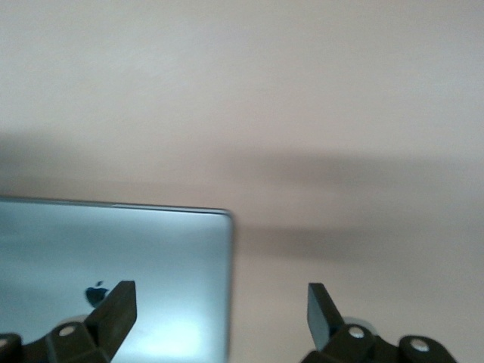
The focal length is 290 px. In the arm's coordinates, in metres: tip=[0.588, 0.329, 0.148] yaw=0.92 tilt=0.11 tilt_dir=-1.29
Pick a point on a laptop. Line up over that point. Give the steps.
Laptop: pixel (68, 251)
Going straight down, the gripper lands at: (241, 209)
Gap right in the image ≈ -0.193 m
Gap up in the image ≈ -0.045 m
Image right, in the arm's axes = (cos(yaw), sin(yaw)) = (cos(0.92), sin(0.92)) = (0.606, 0.796)
Image up, in the arm's axes = (-sin(yaw), cos(yaw)) = (-0.796, 0.606)
Move = gap right × image right + gap up × image up = -0.193 × (0.606, 0.796) + (-0.045) × (-0.796, 0.606) = (-0.081, -0.181) m
Target = tip + move = (0.588, 0.329) + (-0.081, -0.181) = (0.507, 0.148) m
Length of the move = √((-0.081)² + (-0.181)²) = 0.198 m
Lined up before the move (within 0.02 m)? 0.198 ≥ 0.02, so no
